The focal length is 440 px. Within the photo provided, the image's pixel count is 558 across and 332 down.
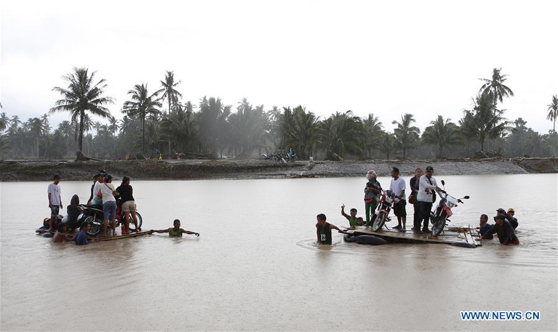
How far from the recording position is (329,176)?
146 ft

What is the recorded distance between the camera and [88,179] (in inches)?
1770

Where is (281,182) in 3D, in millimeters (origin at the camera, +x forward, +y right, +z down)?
(37000, 184, 1397)

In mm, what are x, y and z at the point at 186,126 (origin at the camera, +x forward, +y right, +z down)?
(57844, -12319, -5315)

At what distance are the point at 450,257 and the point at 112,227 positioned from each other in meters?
7.69

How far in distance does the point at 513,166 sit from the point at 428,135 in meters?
14.9

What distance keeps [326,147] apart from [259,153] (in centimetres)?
1097

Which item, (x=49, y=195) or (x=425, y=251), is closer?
(x=425, y=251)

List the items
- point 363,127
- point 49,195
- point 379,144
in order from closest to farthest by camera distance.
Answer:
1. point 49,195
2. point 363,127
3. point 379,144

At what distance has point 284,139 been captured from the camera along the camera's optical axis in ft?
181

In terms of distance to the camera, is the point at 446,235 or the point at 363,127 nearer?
the point at 446,235

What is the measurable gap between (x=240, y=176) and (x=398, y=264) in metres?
36.6

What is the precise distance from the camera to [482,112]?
5875cm

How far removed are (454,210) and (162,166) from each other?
34.9m

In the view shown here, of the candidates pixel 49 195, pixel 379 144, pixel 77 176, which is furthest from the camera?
pixel 379 144

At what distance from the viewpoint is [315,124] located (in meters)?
54.3

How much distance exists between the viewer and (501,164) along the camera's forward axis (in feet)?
173

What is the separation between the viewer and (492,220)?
13.2 meters

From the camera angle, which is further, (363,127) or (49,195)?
(363,127)

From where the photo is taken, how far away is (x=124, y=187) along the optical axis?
36.4ft

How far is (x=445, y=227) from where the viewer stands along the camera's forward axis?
11.2 meters

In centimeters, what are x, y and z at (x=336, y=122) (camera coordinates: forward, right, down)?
(5459, 727, -540)

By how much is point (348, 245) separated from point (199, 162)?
38.1m
